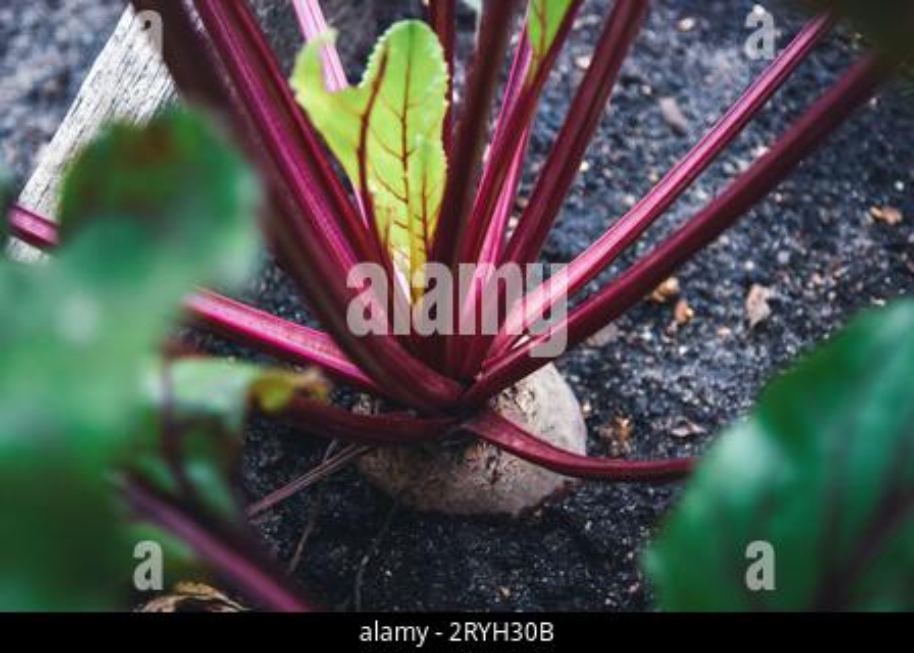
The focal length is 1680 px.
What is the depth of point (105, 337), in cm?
31.2
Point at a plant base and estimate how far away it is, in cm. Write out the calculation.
Position in the image: (484, 462)
Endpoints: (394, 496), (582, 419)
Span in pixels = √((582 − 394)² + (496 − 419)²) = 203 px
Physical span ≈ 6.9 cm
Depth = focal length × physical span / span in pixels = 1680 × 6.9 / 203 = 57.1 cm
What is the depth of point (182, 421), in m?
0.364
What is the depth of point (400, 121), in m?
0.481
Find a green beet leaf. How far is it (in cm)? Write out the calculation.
Position in the image: (388, 135)
Endpoints: (382, 37), (419, 290)
Span in pixels = √((419 − 382)² + (290 − 37)²) = 256 px
Physical span ≈ 7.4 cm
Depth = focal length × physical span / span in pixels = 1680 × 7.4 / 256 = 48.6 cm
